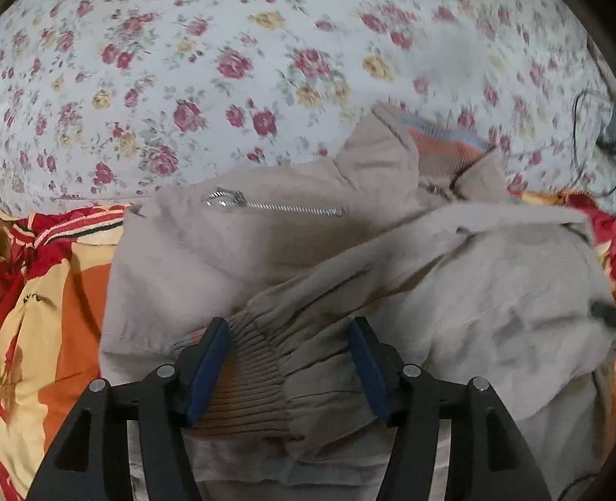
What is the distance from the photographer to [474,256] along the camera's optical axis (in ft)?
0.43

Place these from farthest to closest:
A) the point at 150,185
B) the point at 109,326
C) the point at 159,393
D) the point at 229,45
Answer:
the point at 150,185
the point at 229,45
the point at 109,326
the point at 159,393

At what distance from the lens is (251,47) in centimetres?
15.4

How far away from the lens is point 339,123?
0.19 metres

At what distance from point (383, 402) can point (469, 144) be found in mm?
241

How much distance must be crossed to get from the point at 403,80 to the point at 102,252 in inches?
12.60

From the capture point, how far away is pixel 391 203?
185 millimetres

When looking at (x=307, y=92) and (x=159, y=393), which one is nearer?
(x=159, y=393)

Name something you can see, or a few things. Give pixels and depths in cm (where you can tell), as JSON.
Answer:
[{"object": "white floral bedsheet", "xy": [219, 73], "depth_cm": 16.0}, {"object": "beige zip jacket", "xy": [260, 243], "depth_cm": 15.1}, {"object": "metal chest zipper", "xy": [277, 206], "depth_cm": 17.4}, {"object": "striped ribbed collar", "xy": [443, 141], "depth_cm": 19.0}, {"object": "black cable", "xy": [575, 127]}]

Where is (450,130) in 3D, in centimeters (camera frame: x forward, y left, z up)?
(19.0, -13.7, 11.4)

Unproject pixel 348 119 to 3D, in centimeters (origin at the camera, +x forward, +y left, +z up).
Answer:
(18.8, -3.5, 11.0)

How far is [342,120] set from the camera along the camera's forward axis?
0.19 m

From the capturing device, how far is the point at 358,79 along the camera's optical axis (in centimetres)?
17.2

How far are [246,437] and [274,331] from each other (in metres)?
0.06

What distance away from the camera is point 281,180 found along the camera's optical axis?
0.19m

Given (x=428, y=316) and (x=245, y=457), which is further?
(x=428, y=316)

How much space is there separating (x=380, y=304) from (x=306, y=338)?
0.133ft

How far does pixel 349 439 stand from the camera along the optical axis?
8.6 cm
